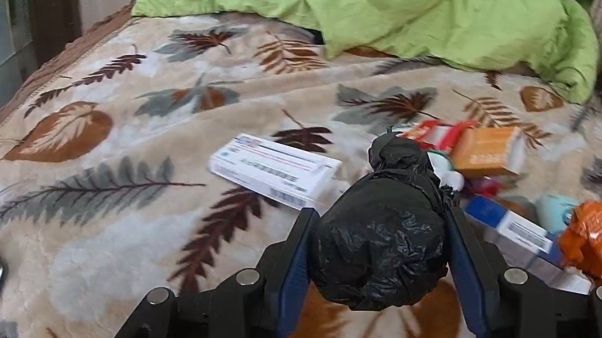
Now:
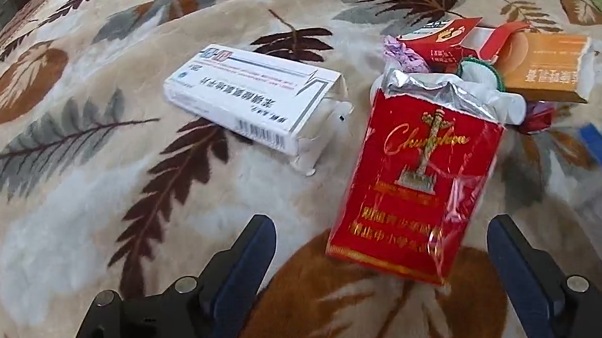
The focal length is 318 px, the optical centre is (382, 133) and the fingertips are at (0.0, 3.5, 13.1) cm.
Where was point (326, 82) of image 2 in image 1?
[332, 167]
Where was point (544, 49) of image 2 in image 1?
[484, 139]
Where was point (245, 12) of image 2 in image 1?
[265, 110]
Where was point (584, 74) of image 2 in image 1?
[514, 155]
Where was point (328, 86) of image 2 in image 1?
[334, 170]
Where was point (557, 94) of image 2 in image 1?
[494, 171]
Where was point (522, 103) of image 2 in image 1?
[461, 180]
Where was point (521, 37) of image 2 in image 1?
[469, 132]
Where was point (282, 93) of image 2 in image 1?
[302, 172]
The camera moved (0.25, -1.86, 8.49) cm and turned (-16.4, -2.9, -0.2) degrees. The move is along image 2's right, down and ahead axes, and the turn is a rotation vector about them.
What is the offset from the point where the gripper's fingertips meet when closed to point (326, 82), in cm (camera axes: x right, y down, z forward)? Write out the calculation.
Match in image 1: (332, 167)
Lens distortion: small
With the camera's turn undone = (332, 167) rotated by (16.4, 2.9, 0.2) degrees = (348, 75)
Shift in x = 348 - 326 = 22 px
Pixels from centre = 348 - 382 = -34 px
Depth = (focal length * move right - pixels from centre * move ahead) / shift = (318 * 0.25 - (-34) * 8.49) / 22 = (79.5 - (-288.66)) / 22 = 368.16 / 22 = 16.7 cm
Right of the camera = (x - centre x) * depth / focal length = (326 - 382) * 16.7 / 318 = -2.9 cm
Down from the camera = (y - centre y) * depth / focal length = (82 - 133) * 16.7 / 318 = -2.7 cm
Offset = (right, down, depth) - fingertips = (-2.9, -2.7, 16.7) - (0.0, 3.5, 13.1) = (-2.9, -6.2, 3.6) cm
Would closing now pinch that exact spot? no
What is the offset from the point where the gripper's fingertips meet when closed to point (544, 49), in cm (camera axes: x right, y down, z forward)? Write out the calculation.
Match in image 1: (484, 139)
Lens distortion: too large to triangulate
Depth by eye ~ 18.2 cm
Right of the camera ~ 10.5 cm
Down from the camera ~ -5.5 cm
Offset = (right, down, depth) - fingertips = (10.5, -5.5, 18.2) - (0.0, 3.5, 13.1) = (10.5, -9.0, 5.1) cm
Would closing now pinch that exact spot? no
